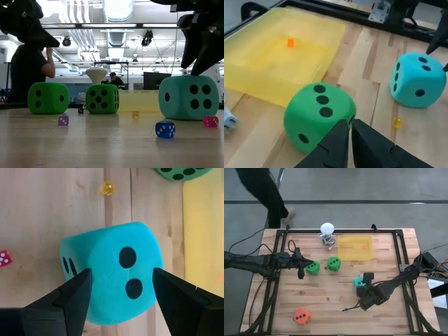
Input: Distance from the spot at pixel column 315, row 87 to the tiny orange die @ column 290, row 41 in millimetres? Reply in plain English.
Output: Looks like 255 mm.
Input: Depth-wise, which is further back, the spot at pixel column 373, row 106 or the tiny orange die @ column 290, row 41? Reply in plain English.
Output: The more distant is the tiny orange die @ column 290, row 41.
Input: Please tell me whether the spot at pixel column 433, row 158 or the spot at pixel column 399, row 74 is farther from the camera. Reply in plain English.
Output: Looks like the spot at pixel column 399, row 74.
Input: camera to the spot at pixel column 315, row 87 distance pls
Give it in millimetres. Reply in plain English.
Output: I'd say 281 mm.
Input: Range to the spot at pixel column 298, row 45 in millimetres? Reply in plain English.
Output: It's 506 mm away.
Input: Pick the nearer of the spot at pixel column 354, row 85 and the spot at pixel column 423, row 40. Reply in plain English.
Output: Pretty sure it's the spot at pixel column 354, row 85.
